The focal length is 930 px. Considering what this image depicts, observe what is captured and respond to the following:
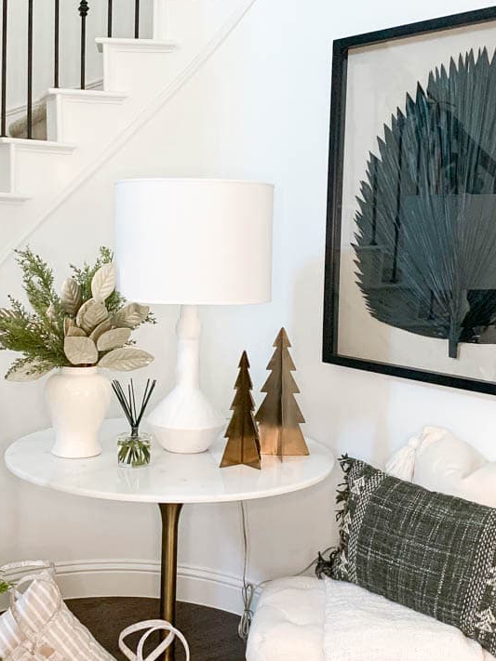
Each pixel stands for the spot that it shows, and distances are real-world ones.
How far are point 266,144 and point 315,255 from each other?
397mm

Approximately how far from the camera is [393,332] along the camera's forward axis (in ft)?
8.38

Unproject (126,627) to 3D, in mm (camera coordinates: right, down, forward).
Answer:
(-390, 948, 2961)

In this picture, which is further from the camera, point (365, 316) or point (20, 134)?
point (20, 134)

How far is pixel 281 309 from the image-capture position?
2.93 m

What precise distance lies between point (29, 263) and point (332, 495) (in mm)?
1159

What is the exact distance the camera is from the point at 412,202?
2.48 meters

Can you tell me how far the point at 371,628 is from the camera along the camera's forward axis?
1992mm

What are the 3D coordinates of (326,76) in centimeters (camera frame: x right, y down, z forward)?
(23, -75, 272)

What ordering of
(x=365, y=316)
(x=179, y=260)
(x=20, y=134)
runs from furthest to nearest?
1. (x=20, y=134)
2. (x=365, y=316)
3. (x=179, y=260)

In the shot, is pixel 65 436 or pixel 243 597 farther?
pixel 243 597

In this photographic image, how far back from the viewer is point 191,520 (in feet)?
10.5

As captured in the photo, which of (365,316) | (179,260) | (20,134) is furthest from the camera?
(20,134)

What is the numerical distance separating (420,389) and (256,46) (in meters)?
1.21

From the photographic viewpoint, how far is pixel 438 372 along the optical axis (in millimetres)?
2441

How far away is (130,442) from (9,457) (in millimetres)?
331

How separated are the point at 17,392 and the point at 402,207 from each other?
1.36 m

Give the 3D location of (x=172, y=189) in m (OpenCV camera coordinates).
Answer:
(-0.18, -0.34, 2.21)

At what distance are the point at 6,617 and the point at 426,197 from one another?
4.98 feet

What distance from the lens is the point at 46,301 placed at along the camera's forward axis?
97.3 inches

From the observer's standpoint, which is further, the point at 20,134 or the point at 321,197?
the point at 20,134

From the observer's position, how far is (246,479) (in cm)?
232

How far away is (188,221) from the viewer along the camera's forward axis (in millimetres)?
2219
